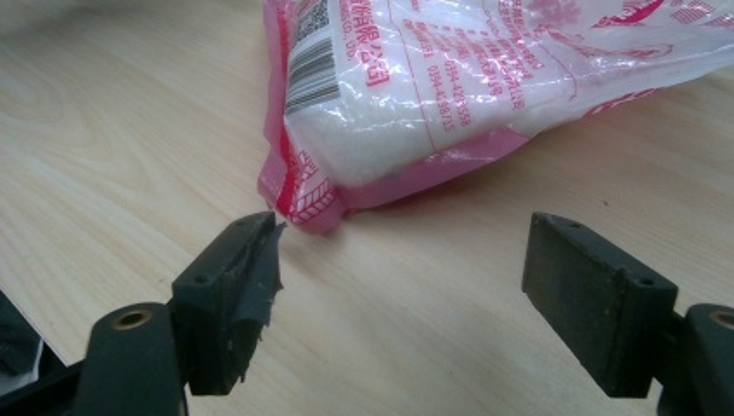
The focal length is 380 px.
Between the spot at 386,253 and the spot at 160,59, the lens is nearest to the spot at 386,253.
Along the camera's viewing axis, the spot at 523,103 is 0.11 m out.
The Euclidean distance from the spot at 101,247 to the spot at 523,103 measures 0.17 m.
